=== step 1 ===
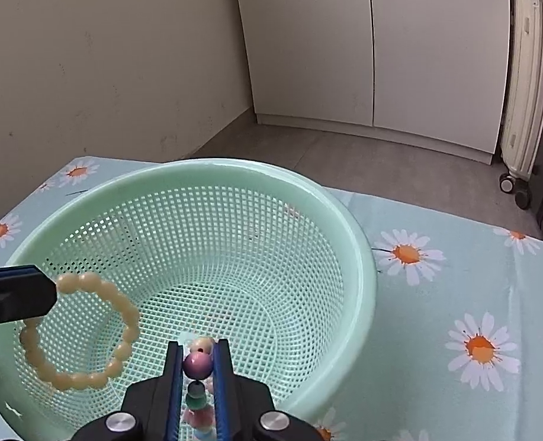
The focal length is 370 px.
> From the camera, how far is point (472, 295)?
~9.6 inches
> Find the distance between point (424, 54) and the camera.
~43.6 inches
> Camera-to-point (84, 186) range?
~15.8 inches
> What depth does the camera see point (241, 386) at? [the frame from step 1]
~3.7 inches
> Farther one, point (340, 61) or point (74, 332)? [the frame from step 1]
point (340, 61)
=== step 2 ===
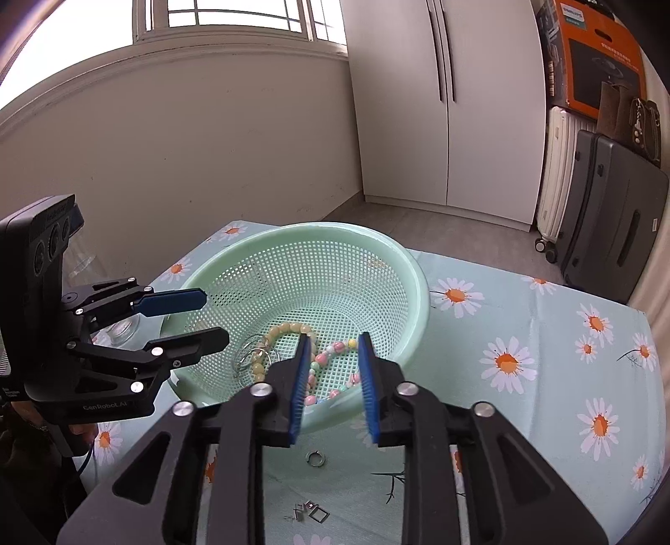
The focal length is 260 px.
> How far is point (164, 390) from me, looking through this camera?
~8.3 inches
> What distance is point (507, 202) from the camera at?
~41.3 inches
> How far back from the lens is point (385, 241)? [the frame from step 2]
~8.6 inches
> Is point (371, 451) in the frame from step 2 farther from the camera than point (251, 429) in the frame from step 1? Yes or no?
yes
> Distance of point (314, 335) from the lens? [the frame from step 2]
~9.5 inches
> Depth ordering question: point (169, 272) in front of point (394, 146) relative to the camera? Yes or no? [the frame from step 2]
yes
